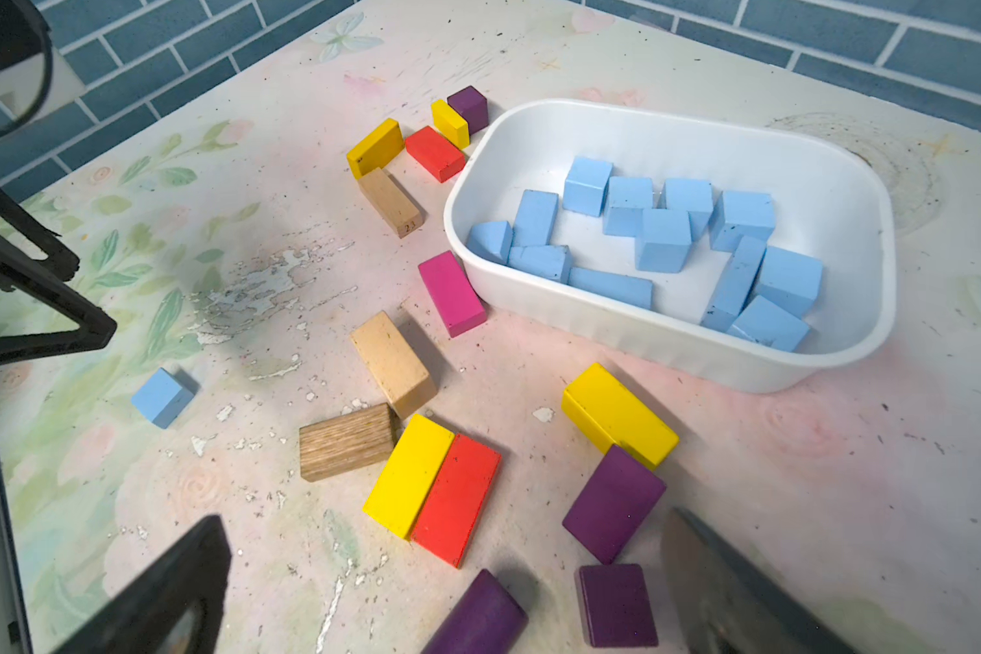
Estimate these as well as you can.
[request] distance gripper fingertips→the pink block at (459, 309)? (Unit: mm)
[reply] about 223 millimetres
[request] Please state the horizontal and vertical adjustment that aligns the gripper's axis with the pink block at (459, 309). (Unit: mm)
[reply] 16 millimetres right / 71 millimetres down
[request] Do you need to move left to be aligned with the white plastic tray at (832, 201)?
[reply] no
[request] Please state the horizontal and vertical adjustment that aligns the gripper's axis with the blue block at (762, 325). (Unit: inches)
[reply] 7.5 inches right / 1.9 inches down
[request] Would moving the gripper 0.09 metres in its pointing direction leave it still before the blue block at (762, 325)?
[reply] yes
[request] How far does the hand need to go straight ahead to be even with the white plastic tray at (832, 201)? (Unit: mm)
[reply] about 216 millimetres
